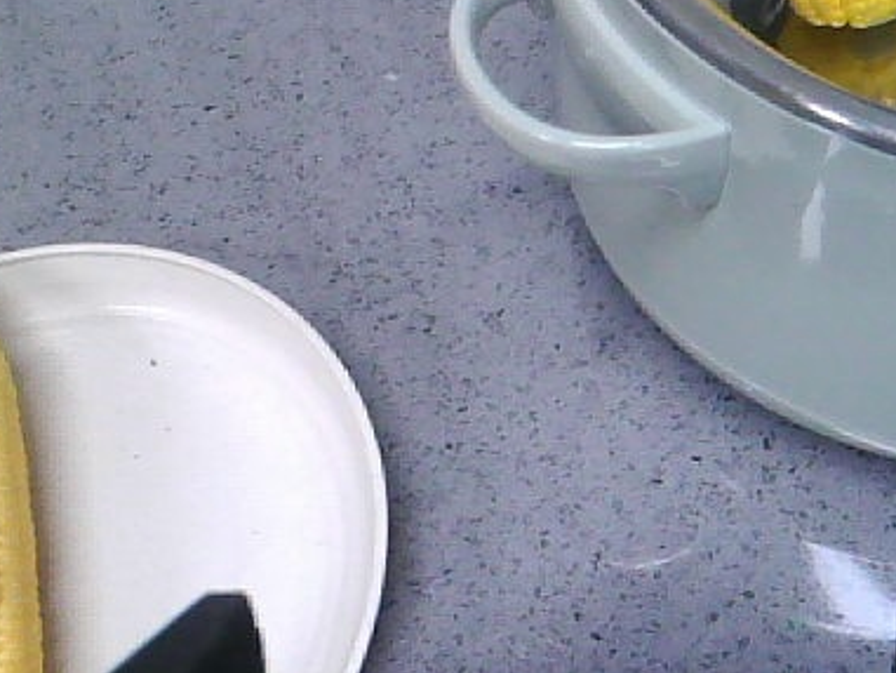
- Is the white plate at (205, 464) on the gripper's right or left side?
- It's left for the white plate at (205, 464).
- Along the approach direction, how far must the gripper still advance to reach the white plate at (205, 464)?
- 7.7 in ahead.
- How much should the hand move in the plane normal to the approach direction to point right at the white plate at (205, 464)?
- Move the gripper 4.0 in to the left and 3.0 in down.
